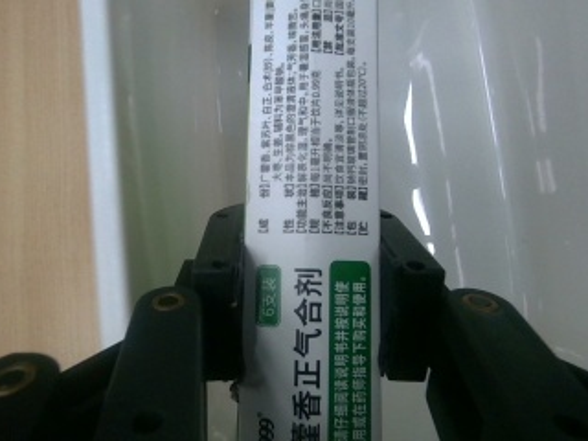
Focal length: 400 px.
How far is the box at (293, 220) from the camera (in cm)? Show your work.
Physical size ≈ 2.9 cm
Edges: (245, 220), (379, 220)
Size in the image = 379 − 245 = 134 px
Distance from the camera = focal length × physical size ÷ size in the image = 400 × 2.9 ÷ 134 = 8.7 cm
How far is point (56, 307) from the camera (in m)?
0.225
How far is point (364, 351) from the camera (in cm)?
8.2
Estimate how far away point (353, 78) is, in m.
0.089
